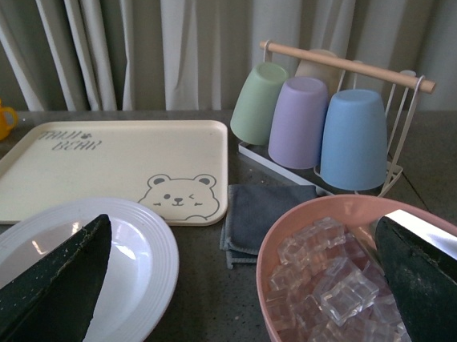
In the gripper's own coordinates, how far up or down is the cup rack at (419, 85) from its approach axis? 4.0 cm down
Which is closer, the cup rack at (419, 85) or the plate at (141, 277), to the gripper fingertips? The plate
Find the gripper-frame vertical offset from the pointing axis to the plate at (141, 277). 20.8 cm down
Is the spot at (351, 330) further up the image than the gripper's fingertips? No
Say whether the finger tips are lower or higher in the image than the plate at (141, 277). Higher
